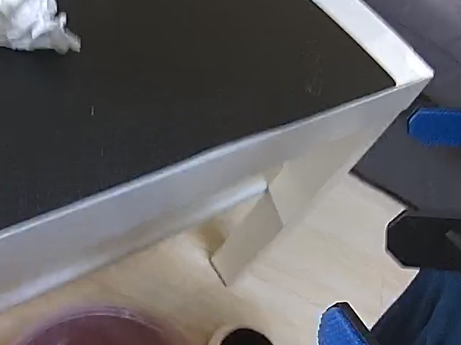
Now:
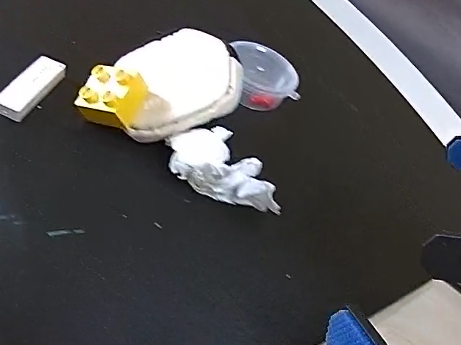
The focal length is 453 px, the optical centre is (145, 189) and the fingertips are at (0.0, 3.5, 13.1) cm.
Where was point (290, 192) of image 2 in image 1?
[108, 39]
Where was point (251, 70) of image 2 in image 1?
out of view
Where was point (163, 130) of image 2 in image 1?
out of view
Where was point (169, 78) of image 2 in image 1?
out of view
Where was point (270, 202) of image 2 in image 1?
[67, 39]
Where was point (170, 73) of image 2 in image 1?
out of view
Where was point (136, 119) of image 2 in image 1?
out of view
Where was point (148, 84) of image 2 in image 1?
out of view
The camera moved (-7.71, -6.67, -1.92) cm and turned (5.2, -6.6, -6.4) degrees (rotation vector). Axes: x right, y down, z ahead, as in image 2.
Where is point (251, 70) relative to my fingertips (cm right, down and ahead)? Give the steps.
In image 1: out of view, so can't triangulate
Depth by eye ≈ 31.8 cm
Right of the camera ≈ 7.7 cm
Down from the camera ≈ -8.7 cm
Offset = (right, down, depth) − fingertips = (7.7, -8.7, 31.8) − (0.0, 3.5, 13.1) = (7.7, -12.2, 18.7) cm
If I closed now, would that point be between the fingertips? no
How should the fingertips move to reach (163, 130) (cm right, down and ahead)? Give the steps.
In image 1: out of view, so can't triangulate
Depth by eye ≈ 26.4 cm
Right of the camera = (x − centre x) × depth ÷ focal length = (163 − 145) × 26.4 ÷ 453 = 1.0 cm
Down from the camera = (y − centre y) × depth ÷ focal length = (130 − 189) × 26.4 ÷ 453 = -3.4 cm
Offset = (right, down, depth) − fingertips = (1.0, -3.4, 26.4) − (0.0, 3.5, 13.1) = (1.0, -6.9, 13.3) cm
If I closed now, would that point be between the fingertips? no
